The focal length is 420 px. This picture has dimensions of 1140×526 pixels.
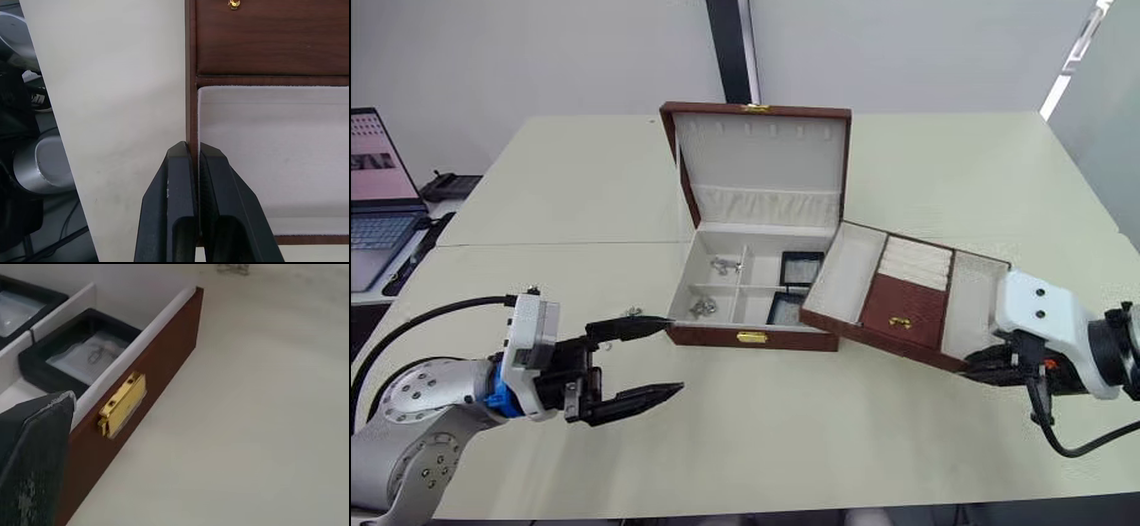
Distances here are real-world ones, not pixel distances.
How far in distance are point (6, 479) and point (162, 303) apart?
0.768 feet

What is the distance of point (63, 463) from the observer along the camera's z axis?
9.7cm

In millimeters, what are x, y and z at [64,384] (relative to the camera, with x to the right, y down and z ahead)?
(-65, -6, 248)

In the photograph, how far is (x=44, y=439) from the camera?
3.28 inches

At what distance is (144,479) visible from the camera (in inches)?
9.08

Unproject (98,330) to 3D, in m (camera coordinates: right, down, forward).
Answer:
(-0.054, -0.046, 0.293)

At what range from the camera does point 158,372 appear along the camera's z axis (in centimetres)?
25.5

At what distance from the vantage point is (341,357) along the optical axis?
315 mm

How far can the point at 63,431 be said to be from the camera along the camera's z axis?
3.79 inches

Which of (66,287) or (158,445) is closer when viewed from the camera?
(158,445)

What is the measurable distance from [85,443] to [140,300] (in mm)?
135

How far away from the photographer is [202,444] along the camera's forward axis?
0.250 meters

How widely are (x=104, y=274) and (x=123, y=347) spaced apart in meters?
0.058

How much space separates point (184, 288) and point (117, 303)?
58 mm

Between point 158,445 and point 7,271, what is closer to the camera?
point 158,445

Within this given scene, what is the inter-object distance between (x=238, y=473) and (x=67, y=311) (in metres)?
0.158

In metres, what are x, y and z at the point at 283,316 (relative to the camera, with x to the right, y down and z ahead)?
(0.093, -0.067, 0.350)

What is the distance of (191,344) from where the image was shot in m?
0.298

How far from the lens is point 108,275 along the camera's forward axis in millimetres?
294
